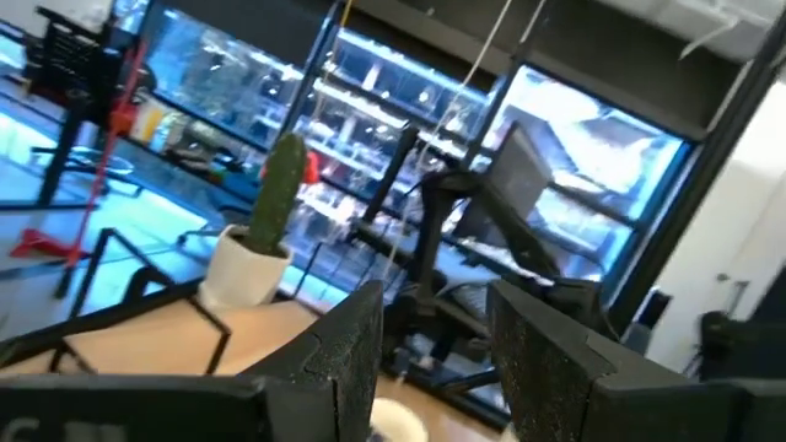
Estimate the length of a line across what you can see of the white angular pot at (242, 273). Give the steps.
True size ≈ 12.5 cm
Edges: (210, 259), (275, 291)
Size in pixels = √((275 - 210)² + (291 - 259)²) = 72 px
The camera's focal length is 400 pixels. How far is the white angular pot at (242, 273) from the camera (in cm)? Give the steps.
Distance from the camera = focal length · true size / size in pixels = 400 · 12.5 / 72 = 69.4 cm
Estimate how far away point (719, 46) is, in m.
3.15
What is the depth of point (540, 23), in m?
3.36
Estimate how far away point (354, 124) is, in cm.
356.0
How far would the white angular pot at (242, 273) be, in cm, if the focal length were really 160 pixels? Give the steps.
Distance from the camera = focal length · true size / size in pixels = 160 · 12.5 / 72 = 27.8 cm
